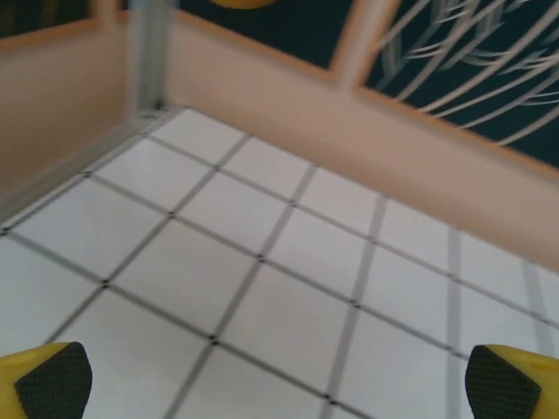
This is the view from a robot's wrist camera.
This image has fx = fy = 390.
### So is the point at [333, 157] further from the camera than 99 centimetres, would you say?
no

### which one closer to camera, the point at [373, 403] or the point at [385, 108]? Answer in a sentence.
The closer one is the point at [373, 403].

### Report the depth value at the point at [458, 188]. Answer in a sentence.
I'd estimate 50.3 centimetres.

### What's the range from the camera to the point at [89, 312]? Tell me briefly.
Depth: 29.1 centimetres.

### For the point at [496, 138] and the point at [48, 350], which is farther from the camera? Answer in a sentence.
The point at [496, 138] is the farther one.

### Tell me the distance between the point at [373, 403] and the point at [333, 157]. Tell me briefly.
32.4 centimetres

